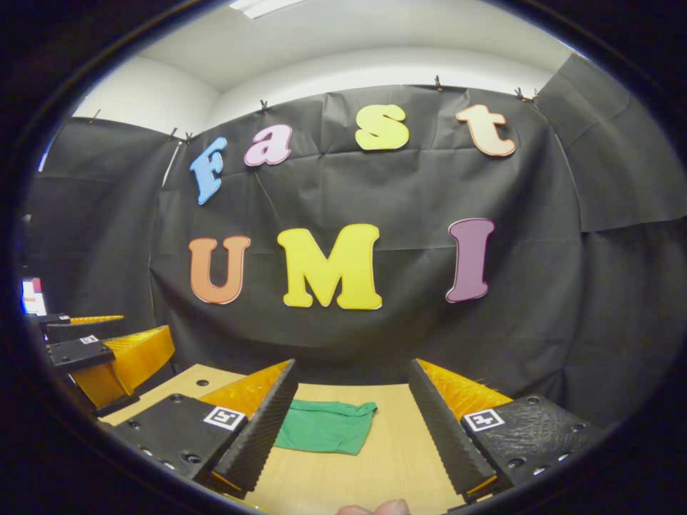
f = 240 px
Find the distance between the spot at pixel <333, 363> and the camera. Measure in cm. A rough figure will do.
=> 78 cm
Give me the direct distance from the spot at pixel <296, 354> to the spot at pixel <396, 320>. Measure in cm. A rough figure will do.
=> 41 cm
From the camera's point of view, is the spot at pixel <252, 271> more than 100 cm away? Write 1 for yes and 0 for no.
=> 0
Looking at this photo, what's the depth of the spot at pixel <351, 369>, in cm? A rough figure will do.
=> 77 cm
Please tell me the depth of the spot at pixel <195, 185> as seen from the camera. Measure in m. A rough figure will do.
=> 0.95 m
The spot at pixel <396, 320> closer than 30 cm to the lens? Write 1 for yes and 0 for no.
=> 0
